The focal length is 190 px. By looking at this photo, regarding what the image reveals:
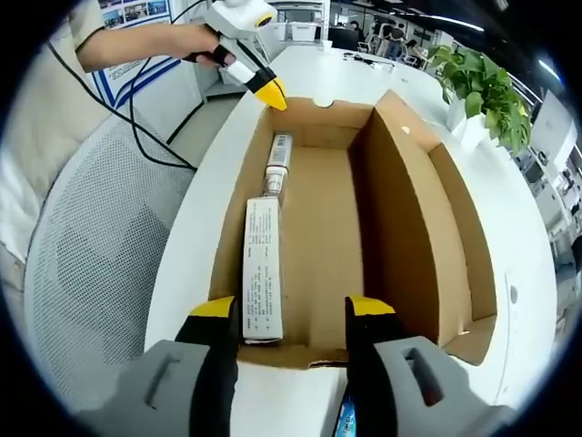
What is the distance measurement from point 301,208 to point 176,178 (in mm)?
199

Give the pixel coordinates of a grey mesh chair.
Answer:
(91,273)

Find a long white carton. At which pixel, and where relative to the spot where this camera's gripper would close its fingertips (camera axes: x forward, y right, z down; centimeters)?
[261,273], offset (0.6, -3.3, -1.3)

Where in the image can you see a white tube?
(277, 164)

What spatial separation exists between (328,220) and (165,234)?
0.239 m

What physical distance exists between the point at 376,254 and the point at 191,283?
21.5 cm

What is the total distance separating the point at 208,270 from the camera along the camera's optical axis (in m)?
0.197

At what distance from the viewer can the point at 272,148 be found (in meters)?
0.257

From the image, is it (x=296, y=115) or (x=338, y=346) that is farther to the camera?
(x=296, y=115)

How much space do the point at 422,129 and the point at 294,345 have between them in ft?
1.172

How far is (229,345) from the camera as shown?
0.232 ft

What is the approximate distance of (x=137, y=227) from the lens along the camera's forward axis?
8.02 inches

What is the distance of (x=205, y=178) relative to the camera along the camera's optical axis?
0.271m

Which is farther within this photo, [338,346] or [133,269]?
[133,269]

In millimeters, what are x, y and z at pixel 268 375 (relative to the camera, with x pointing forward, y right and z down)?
(138, -22, 158)

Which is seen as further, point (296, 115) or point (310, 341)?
point (296, 115)

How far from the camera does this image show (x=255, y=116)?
365 mm

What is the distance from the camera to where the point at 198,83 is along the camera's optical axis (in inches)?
68.80

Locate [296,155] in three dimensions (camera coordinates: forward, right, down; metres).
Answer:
(0.286, 0.008, -0.092)

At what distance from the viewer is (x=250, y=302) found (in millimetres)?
122
